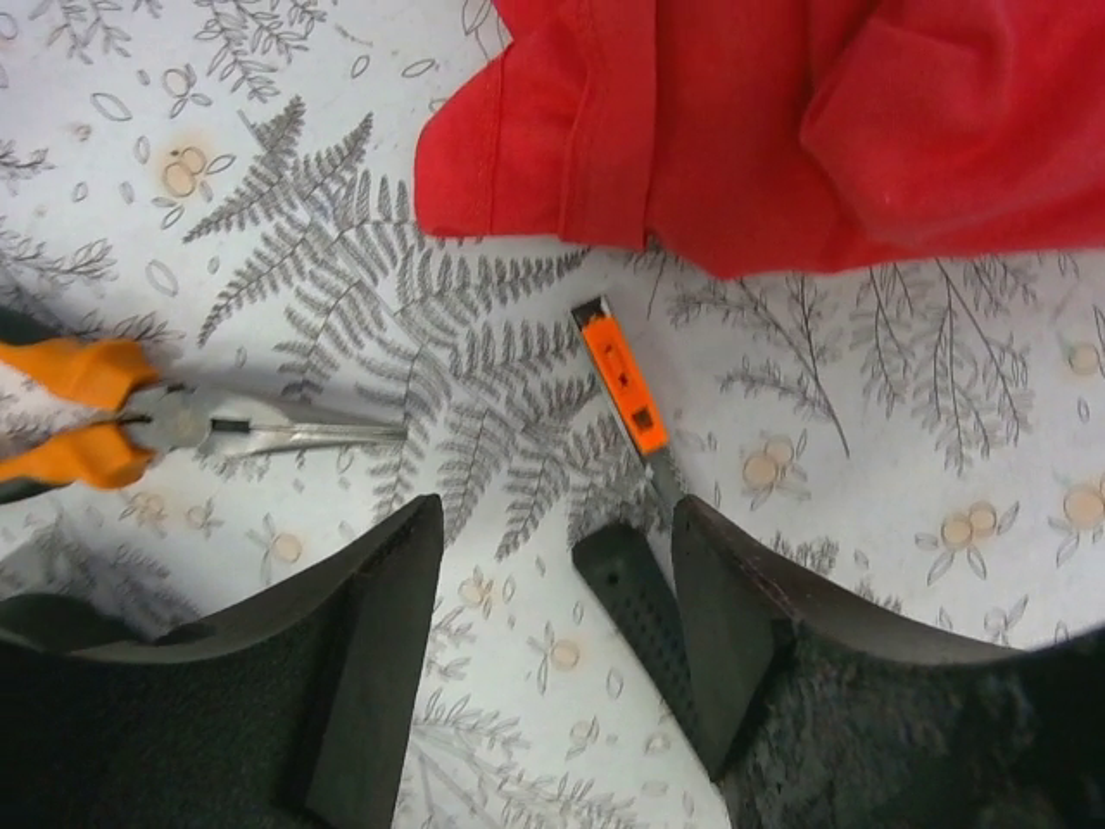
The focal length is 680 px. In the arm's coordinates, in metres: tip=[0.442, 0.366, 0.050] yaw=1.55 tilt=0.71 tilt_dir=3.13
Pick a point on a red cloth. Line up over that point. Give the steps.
Red cloth: at (864, 121)
Spot straight below the gripper: (558, 463)
Error right in the picture ≈ 0.060 m
Error up in the picture ≈ 0.078 m
Picture right, in the arm's axes = (cos(yaw), sin(yaw)) = (cos(1.55), sin(1.55)) = (0.021, 1.000)
Picture up, in the arm's axes = (-sin(yaw), cos(yaw)) = (-1.000, 0.021)
Move = error right × picture right + error up × picture up = 0.060 × (0.021, 1.000) + 0.078 × (-1.000, 0.021) = (-0.077, 0.062) m
Goal = tip + move = (0.442, 0.366) + (-0.077, 0.062) = (0.365, 0.428) m
Length of the move = √((-0.077)² + 0.062²) = 0.099 m
Lined up already (within 0.02 m)? 0.099 ≥ 0.02, so no
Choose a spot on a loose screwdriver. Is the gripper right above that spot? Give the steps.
Loose screwdriver: at (622, 389)
Spot straight below the gripper: (558, 463)
Error right in the picture ≈ 0.018 m
Error up in the picture ≈ 0.021 m
Picture right, in the arm's axes = (cos(yaw), sin(yaw)) = (cos(1.55), sin(1.55)) = (0.021, 1.000)
Picture up, in the arm's axes = (-sin(yaw), cos(yaw)) = (-1.000, 0.021)
Move = error right × picture right + error up × picture up = 0.018 × (0.021, 1.000) + 0.021 × (-1.000, 0.021) = (-0.021, 0.018) m
Goal = tip + move = (0.442, 0.366) + (-0.021, 0.018) = (0.421, 0.384) m
Length of the move = √((-0.021)² + 0.018²) = 0.028 m
Lined up (within 0.02 m)? 0.028 ≥ 0.02, so no
